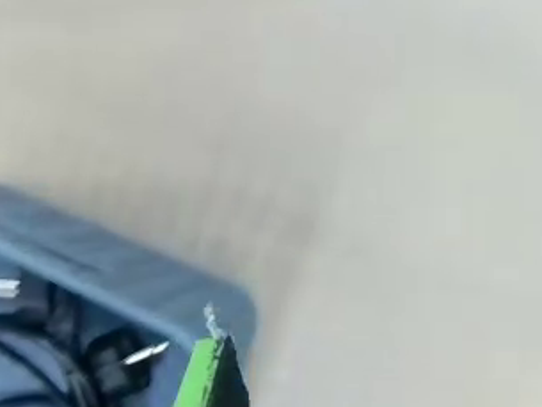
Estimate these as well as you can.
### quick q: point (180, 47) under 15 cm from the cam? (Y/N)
N

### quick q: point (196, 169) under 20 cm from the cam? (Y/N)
N

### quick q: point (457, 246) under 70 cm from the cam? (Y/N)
Y

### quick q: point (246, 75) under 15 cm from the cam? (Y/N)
N

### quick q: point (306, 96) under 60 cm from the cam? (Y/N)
Y

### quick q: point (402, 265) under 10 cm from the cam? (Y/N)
N

